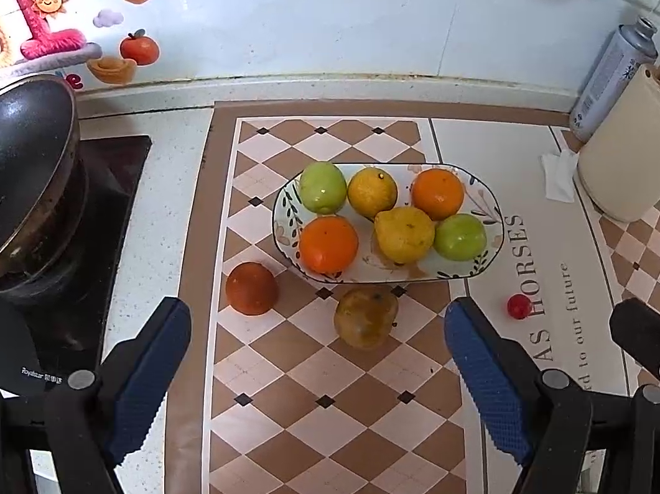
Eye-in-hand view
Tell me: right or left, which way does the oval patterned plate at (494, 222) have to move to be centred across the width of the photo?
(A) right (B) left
B
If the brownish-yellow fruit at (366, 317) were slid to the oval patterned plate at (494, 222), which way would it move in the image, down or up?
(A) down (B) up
B
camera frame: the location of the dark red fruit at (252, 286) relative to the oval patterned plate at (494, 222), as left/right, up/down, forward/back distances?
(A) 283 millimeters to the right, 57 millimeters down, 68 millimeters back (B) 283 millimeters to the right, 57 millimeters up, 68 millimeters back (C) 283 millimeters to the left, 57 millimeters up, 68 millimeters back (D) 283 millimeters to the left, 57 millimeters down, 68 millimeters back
D
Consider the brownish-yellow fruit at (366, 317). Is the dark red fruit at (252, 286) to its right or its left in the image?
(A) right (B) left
B
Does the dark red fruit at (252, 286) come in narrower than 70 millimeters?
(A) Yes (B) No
A
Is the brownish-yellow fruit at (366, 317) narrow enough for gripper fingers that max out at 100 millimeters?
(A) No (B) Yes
B
